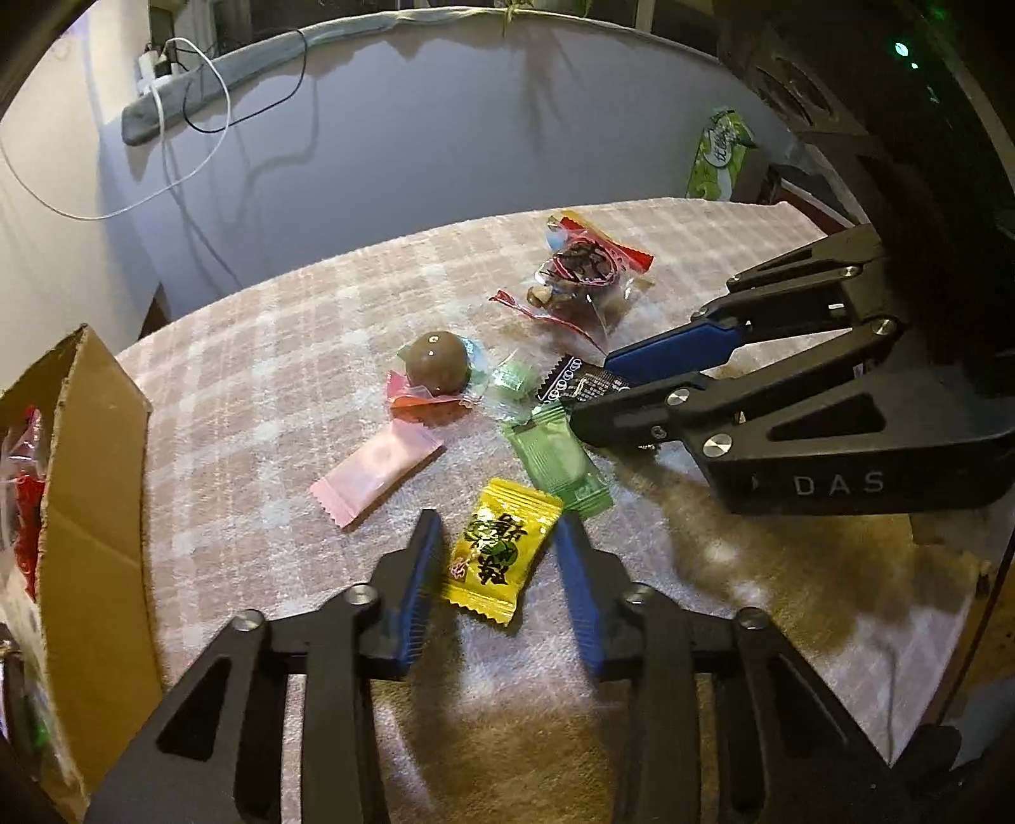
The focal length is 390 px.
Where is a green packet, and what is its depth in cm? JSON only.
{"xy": [559, 460], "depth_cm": 12.9}
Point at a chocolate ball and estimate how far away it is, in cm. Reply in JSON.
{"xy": [438, 362], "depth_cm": 14.2}
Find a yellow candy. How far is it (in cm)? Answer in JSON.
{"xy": [502, 552], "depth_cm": 11.1}
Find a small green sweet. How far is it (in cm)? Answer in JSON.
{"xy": [511, 378], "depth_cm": 14.6}
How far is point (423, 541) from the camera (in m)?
0.102
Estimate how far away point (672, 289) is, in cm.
19.3
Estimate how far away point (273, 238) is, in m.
0.489
